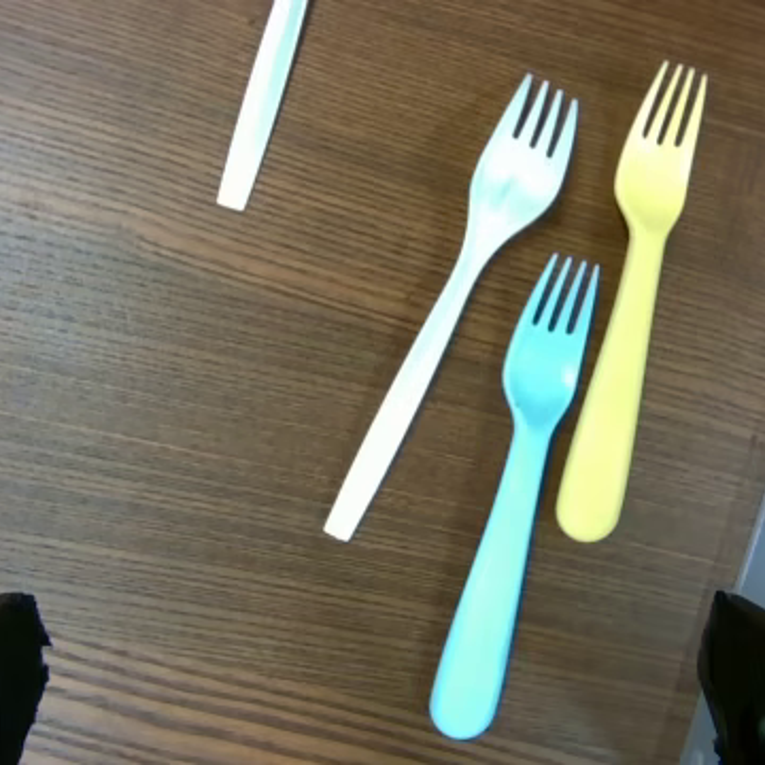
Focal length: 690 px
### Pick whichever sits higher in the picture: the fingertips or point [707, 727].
The fingertips are higher in the picture.

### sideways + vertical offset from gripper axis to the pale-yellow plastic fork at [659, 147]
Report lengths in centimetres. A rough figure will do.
The in-plane displacement from the gripper axis to the pale-yellow plastic fork at [659, 147] amounts to 10cm to the right and 4cm up.

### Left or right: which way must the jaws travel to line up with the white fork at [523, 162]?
I'm going with right.

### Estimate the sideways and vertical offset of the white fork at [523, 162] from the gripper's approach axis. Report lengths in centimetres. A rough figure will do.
To center the white fork at [523, 162] on the tool axis, the gripper moves 5cm to the right and 4cm up.

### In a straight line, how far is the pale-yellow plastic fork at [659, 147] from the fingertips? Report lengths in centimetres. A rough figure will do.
The fingertips are 20cm from the pale-yellow plastic fork at [659, 147].

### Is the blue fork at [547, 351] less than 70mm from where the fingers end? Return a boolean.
False

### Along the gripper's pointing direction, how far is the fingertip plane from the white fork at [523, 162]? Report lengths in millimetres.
That'd be 158mm.

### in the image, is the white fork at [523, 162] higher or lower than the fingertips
The white fork at [523, 162] is higher in the image.

